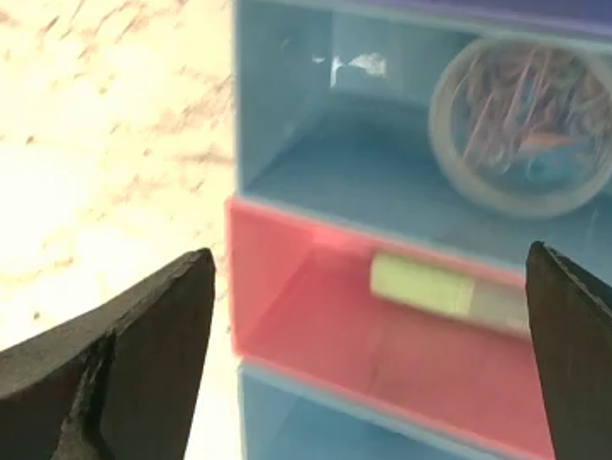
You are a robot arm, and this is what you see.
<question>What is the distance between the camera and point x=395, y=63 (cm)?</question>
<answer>~26.3 cm</answer>
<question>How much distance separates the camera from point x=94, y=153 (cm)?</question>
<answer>~37.3 cm</answer>
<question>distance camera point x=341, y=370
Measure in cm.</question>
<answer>~27.0 cm</answer>
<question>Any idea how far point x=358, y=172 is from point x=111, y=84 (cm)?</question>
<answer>~15.7 cm</answer>
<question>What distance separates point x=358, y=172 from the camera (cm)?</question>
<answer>~25.5 cm</answer>
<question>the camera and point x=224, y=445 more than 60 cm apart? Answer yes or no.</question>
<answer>no</answer>
